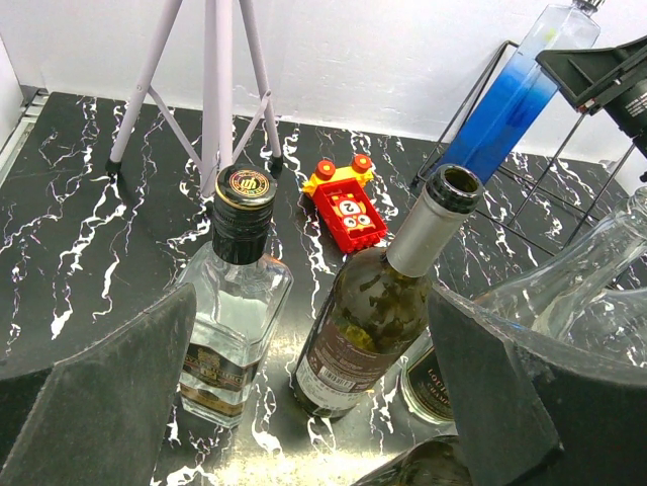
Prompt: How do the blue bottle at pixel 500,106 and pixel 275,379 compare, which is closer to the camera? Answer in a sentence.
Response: I'd say pixel 275,379.

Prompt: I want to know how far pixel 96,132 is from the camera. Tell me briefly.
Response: Roughly 58.2 cm.

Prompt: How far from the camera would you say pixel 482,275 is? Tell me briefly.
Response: Roughly 57.7 cm.

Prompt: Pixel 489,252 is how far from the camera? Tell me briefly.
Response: Close to 61.2 cm.

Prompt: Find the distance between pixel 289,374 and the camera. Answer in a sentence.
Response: Pixel 289,374 sits about 42.0 cm away.

